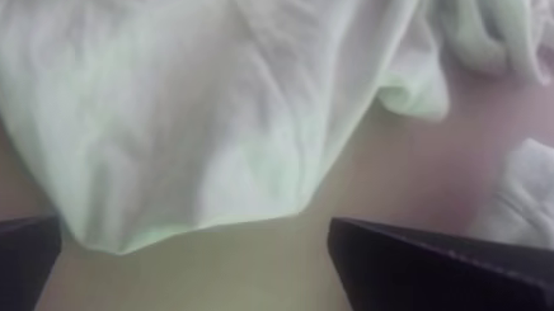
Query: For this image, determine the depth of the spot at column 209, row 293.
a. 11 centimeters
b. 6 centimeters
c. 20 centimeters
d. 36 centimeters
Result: c.
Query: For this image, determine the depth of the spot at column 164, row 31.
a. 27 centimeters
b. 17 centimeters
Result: b.
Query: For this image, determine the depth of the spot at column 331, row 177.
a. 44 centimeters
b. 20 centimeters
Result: b.
